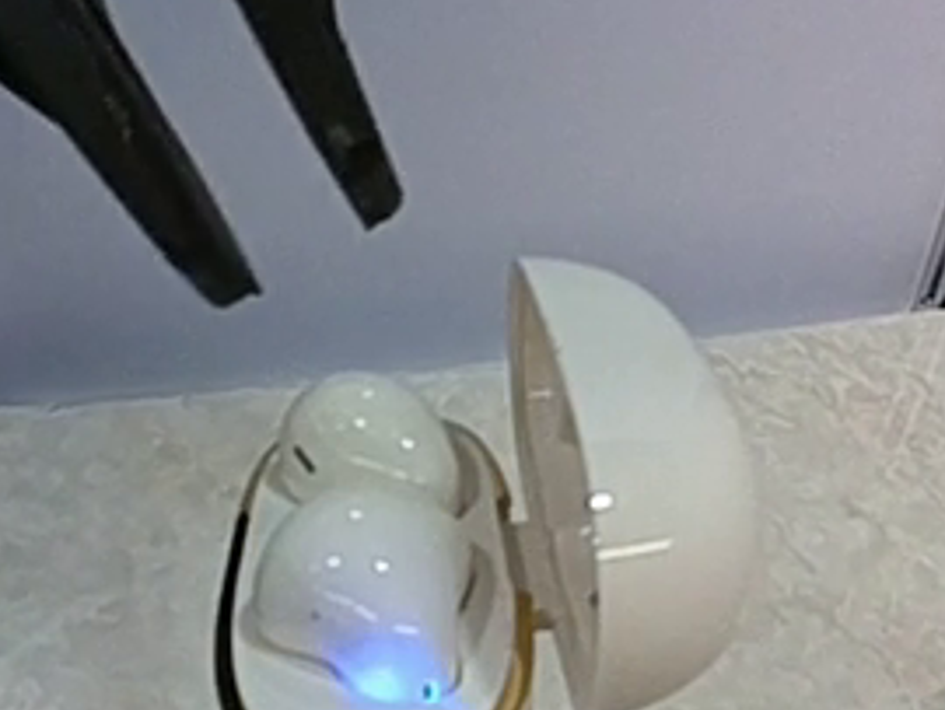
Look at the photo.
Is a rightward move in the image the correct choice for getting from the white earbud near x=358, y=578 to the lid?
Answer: Yes
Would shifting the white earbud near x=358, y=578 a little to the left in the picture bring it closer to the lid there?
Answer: No
